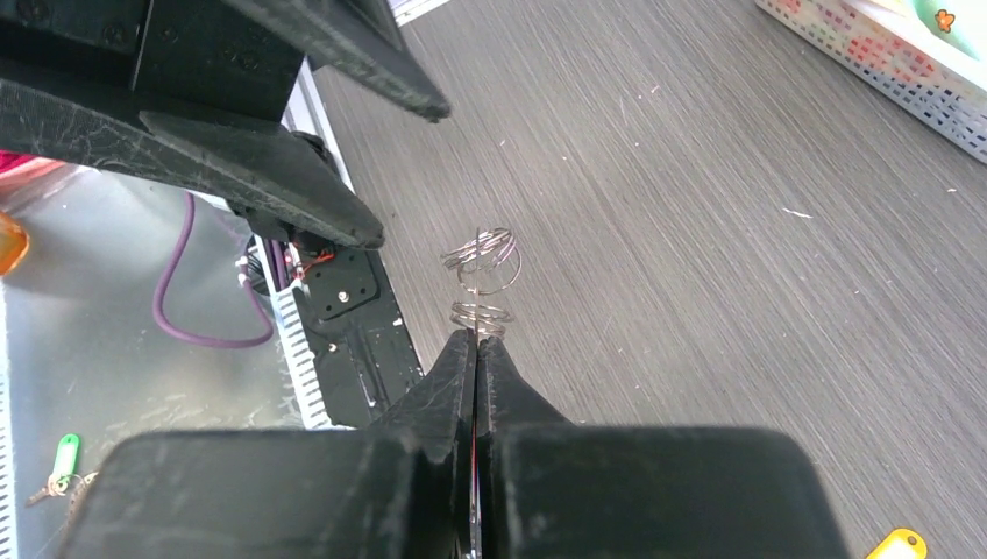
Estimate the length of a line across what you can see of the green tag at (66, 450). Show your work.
Actual size ~ 4.5 cm
Endpoints: (62, 478), (70, 433)
Apparent size = sqrt((70 - 62)**2 + (478 - 433)**2) = 46 px
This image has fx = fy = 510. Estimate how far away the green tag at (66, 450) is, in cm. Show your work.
Depth = focal length * actual size / apparent size = 510 * 4.5 / 46 = 49.9 cm
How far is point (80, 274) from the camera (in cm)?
60.4
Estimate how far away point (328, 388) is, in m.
0.492
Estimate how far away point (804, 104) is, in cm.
48.1
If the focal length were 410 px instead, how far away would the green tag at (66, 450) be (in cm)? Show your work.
Depth = focal length * actual size / apparent size = 410 * 4.5 / 46 = 40.1 cm
